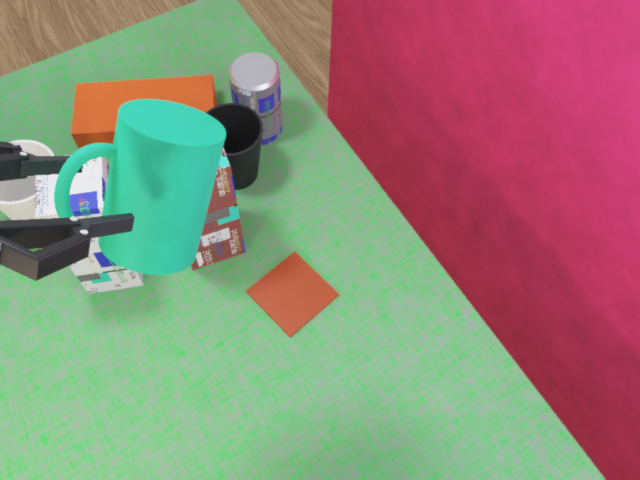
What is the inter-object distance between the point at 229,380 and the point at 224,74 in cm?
47.6

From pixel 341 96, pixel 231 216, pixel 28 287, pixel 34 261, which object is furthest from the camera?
pixel 341 96

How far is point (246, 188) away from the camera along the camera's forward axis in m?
0.905

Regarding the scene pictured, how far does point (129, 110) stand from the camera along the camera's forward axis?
0.459m

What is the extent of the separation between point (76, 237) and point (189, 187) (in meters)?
0.092

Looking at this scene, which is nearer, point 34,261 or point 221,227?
point 34,261

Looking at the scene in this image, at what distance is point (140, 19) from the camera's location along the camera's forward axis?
2046 millimetres

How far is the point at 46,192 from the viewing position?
67.4 cm

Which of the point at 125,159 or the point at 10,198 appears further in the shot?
the point at 10,198

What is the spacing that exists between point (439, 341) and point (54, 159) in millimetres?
507

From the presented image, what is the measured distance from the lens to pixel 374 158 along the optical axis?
1437 millimetres

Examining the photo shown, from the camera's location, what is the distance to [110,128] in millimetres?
892

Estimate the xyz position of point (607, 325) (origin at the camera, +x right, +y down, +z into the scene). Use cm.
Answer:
(42.0, 12.5, 96.7)

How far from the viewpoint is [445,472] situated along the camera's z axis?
2.397ft

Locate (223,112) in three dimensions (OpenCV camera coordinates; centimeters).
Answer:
(-12.5, -16.6, 86.0)

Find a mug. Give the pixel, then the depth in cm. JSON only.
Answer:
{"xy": [153, 183], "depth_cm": 44.8}

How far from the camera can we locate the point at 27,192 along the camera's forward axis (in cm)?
86.1

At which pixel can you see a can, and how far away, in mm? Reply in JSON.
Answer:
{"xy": [258, 90], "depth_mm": 836}

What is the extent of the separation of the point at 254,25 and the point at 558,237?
1.880 feet
